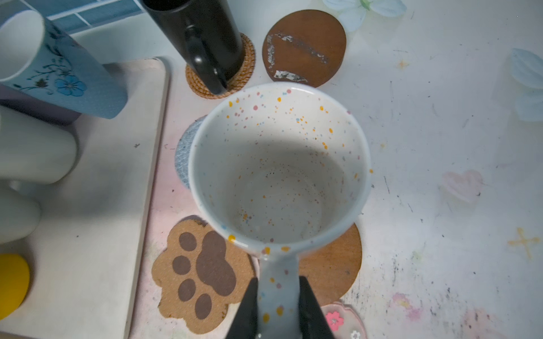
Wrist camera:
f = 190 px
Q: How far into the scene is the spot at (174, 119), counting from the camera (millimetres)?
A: 278 millimetres
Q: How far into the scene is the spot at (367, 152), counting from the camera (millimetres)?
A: 86 millimetres
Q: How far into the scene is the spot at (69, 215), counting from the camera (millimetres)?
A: 274 millimetres
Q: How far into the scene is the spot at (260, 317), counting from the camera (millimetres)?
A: 72 millimetres
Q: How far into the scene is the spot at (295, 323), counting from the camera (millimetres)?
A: 72 millimetres
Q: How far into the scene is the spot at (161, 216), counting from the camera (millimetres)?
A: 252 millimetres
